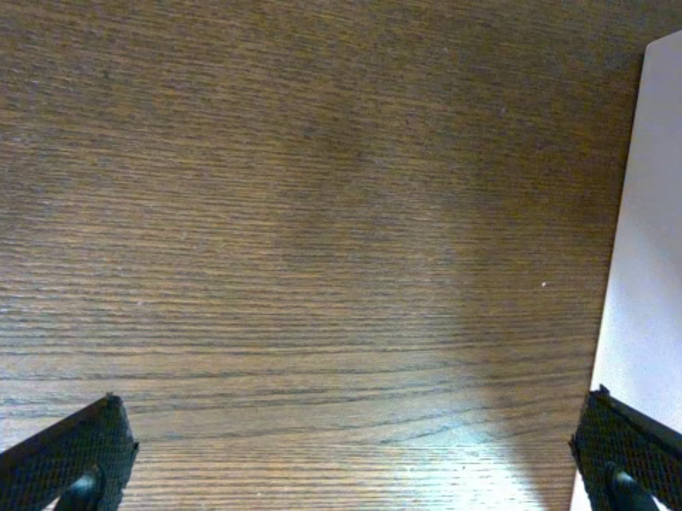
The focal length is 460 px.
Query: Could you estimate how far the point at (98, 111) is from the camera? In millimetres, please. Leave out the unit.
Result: 135
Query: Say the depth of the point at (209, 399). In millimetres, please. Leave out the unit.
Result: 150
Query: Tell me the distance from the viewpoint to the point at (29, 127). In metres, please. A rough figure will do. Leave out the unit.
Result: 0.13
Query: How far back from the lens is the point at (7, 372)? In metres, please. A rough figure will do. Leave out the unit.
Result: 0.14
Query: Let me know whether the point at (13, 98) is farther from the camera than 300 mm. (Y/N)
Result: N.
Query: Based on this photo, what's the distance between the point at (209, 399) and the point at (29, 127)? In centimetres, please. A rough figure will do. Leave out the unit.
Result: 10
